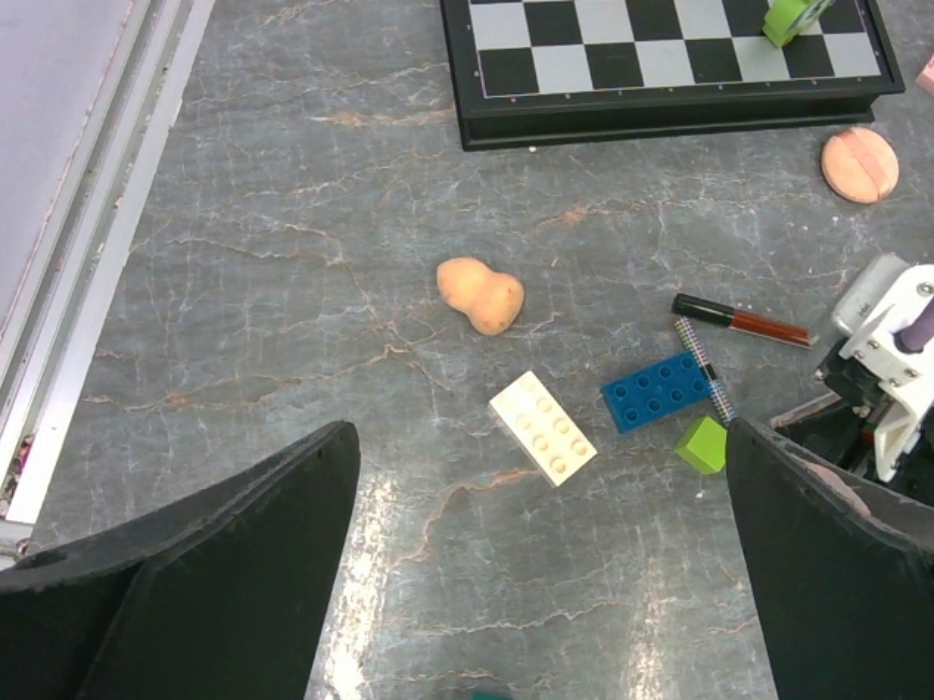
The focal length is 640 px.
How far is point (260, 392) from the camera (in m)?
0.37
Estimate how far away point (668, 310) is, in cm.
42.2
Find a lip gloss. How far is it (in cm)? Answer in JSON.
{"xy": [696, 308], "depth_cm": 41.4}
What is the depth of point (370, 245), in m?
0.41
